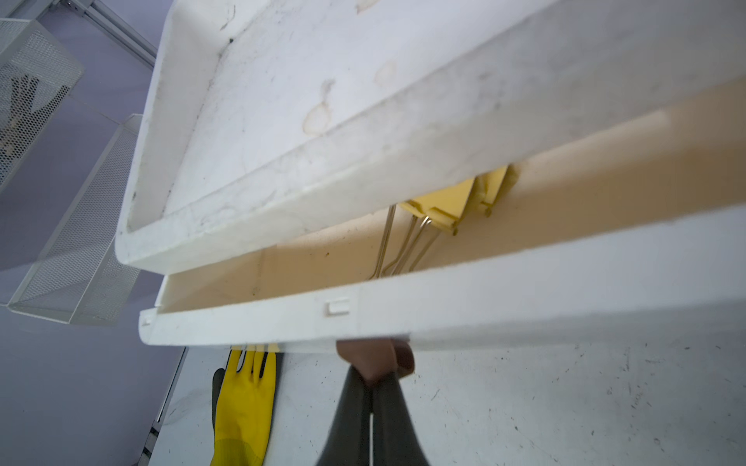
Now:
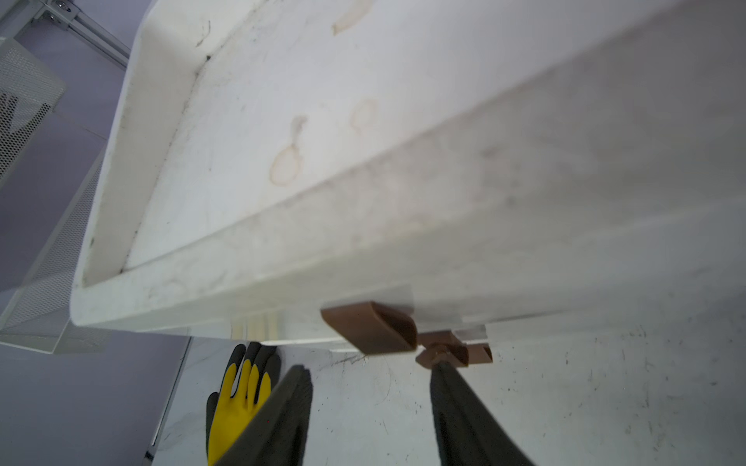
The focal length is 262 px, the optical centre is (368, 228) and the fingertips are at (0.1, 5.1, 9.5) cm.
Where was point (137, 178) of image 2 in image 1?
[171, 144]
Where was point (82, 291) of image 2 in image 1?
[127, 236]
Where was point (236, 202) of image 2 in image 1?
[275, 152]
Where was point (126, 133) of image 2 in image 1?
[161, 103]
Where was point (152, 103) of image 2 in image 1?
[182, 80]
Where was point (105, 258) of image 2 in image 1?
[145, 210]
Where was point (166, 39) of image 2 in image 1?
[193, 21]
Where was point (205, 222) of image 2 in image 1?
[245, 171]
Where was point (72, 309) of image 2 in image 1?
[118, 253]
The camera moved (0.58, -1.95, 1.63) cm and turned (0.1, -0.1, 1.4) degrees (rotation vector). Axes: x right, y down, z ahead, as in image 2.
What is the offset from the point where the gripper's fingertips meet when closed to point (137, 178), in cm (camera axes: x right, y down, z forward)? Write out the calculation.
In image 1: (171, 144)
Lens distortion: small
Corrected for the turn = (171, 144) rotated by (-0.1, 0.1, -1.4) degrees = (170, 149)
Shift in x = 170 - 137 = 33 px
Pixels from centre = 170 - 368 = -198 px
Depth = (focal length · move right - pixels from centre · move ahead) / shift = (262 · 0.58 - (-198) · 1.63) / 33 = (151.96 - (-322.74)) / 33 = 474.7 / 33 = 14.4 cm
Right of the camera ≈ -12.8 cm
Down from the camera ≈ -2.6 cm
From the fingertips = (right, down, depth) - fingertips = (-12.8, -2.6, 14.4) - (0.1, 5.1, 9.5) = (-12.9, -7.7, 4.9) cm
Is that point where the fingertips would close? no
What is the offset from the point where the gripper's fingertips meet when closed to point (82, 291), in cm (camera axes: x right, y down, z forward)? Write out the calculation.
In image 1: (127, 236)
Lens distortion: small
Corrected for the turn = (127, 236) rotated by (-0.1, 0.1, -1.4) degrees = (128, 242)
Shift in y = 242 - 291 = -49 px
Pixels from centre = 242 - 228 = 14 px
Depth = (focal length · move down - pixels from centre · move ahead) / shift = (262 · (-1.95) - 14 · 1.63) / (-49) = (-510.9 - 22.82) / (-49) = -533.72 / (-49) = 10.9 cm
Right of the camera ≈ -12.0 cm
Down from the camera ≈ 2.5 cm
From the fingertips = (right, down, depth) - fingertips = (-12.0, 2.5, 10.9) - (0.1, 5.1, 9.5) = (-12.1, -2.6, 1.4) cm
Is that point where the fingertips would close? no
